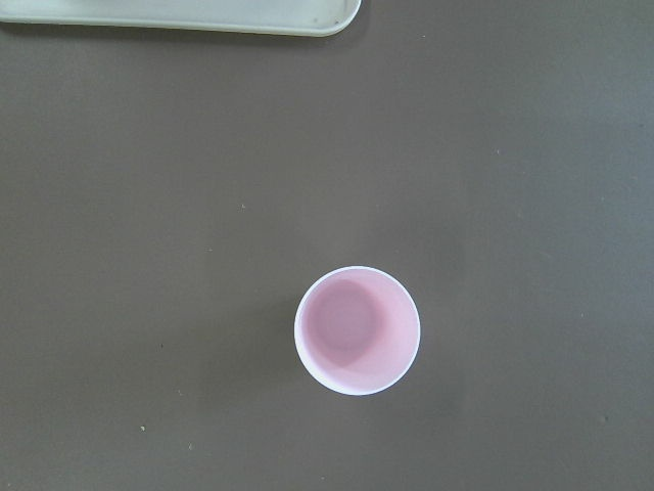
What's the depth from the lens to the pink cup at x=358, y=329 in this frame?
37 cm.
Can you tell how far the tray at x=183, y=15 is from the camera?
37 cm.
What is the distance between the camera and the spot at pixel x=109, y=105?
36 cm.
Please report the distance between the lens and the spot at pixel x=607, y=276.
38 cm.
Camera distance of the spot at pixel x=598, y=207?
39 cm.
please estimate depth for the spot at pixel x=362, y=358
36 cm.
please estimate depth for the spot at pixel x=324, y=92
38 cm.
